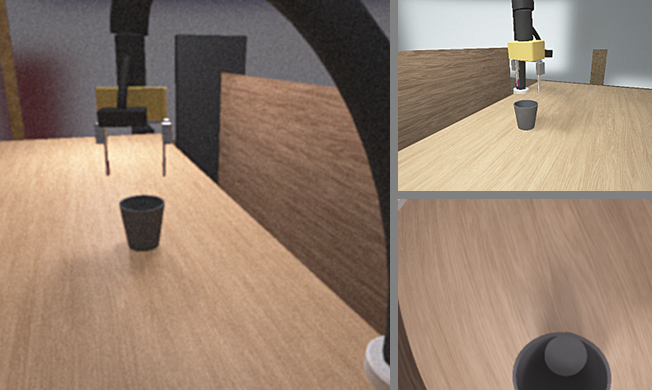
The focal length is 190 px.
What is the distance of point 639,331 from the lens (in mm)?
191

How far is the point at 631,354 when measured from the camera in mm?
192

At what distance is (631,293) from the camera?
0.196 m

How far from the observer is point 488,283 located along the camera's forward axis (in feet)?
0.790

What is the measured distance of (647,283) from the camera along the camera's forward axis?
0.628ft

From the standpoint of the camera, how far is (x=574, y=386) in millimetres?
180

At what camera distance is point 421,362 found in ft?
0.881

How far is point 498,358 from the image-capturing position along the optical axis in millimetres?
233

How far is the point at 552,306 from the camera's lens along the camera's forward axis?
0.219m
